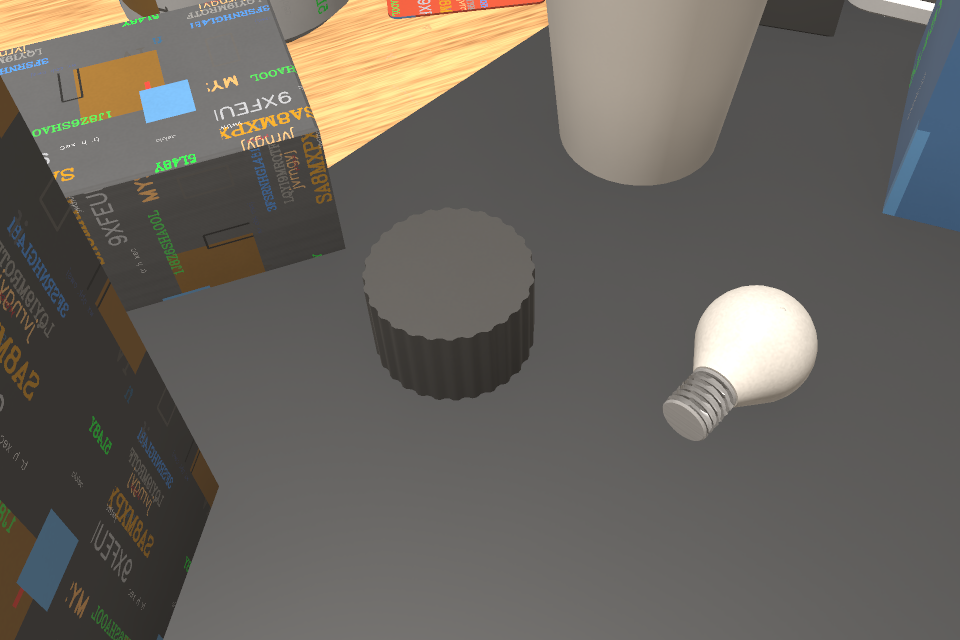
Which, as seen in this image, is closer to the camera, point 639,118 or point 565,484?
point 565,484

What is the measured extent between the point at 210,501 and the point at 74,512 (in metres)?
0.059

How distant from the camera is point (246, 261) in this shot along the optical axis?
0.846 feet

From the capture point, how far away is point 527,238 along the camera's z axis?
26.8cm

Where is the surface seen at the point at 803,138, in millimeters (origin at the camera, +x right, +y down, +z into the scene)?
(94, -53, 287)

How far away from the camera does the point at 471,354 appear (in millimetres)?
223

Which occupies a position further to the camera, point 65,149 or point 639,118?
point 639,118

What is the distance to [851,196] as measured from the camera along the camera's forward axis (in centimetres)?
27.3

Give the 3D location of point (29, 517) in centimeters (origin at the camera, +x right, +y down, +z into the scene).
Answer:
(-6.9, 3.0, 15.0)

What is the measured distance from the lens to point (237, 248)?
253 mm

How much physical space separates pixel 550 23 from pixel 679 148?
0.158 feet

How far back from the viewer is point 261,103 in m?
0.239

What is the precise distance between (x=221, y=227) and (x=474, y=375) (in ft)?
0.244

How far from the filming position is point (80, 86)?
0.804ft

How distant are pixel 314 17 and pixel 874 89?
0.579 feet

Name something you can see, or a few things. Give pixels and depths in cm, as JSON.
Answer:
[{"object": "cap", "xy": [451, 302], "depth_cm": 22.4}, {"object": "box", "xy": [181, 146], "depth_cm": 23.1}]

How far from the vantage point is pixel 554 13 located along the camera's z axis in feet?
0.812
